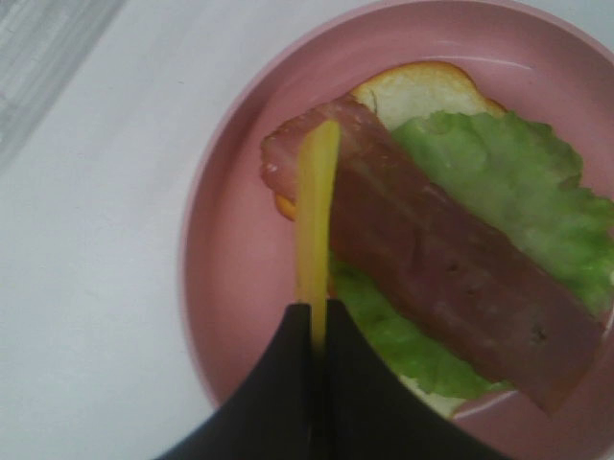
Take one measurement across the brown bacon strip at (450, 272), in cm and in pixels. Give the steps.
True span ≈ 15.2 cm
Edge pixels: (286, 123), (576, 385)
Span in the image = √((576 - 286)² + (385 - 123)²) = 391 px
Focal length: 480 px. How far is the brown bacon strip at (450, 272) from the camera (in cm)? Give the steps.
Distance from the camera = focal length · true span / span in the image = 480 · 15.2 / 391 = 18.7 cm
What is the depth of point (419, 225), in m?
0.180
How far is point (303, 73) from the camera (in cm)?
19.9
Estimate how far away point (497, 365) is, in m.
0.186
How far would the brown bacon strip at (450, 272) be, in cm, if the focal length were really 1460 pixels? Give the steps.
Distance from the camera = focal length · true span / span in the image = 1460 · 15.2 / 391 = 56.8 cm
